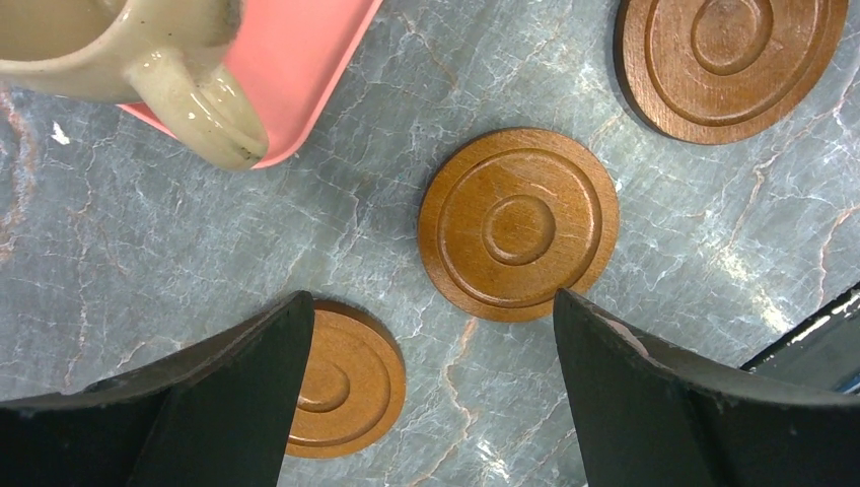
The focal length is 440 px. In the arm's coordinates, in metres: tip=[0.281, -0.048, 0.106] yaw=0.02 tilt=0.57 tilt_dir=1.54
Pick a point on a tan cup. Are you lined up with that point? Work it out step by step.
Tan cup: at (152, 60)
Spot straight below the gripper: (427, 228)
Offset right in the picture ≈ -0.085 m
Offset up in the picture ≈ 0.077 m
Picture right, in the arm's axes = (cos(yaw), sin(yaw)) = (cos(0.02), sin(0.02)) = (1.000, 0.020)
Picture up, in the arm's axes = (-sin(yaw), cos(yaw)) = (-0.020, 1.000)
Move = offset right × picture right + offset up × picture up = -0.085 × (1.000, 0.020) + 0.077 × (-0.020, 1.000) = (-0.087, 0.075) m
New position = tip + move = (0.281, -0.048) + (-0.087, 0.075) = (0.194, 0.027) m
Distance to move = √((-0.087)² + 0.075²) = 0.115 m
Lined up (within 0.02 m)? 0.115 ≥ 0.02, so no
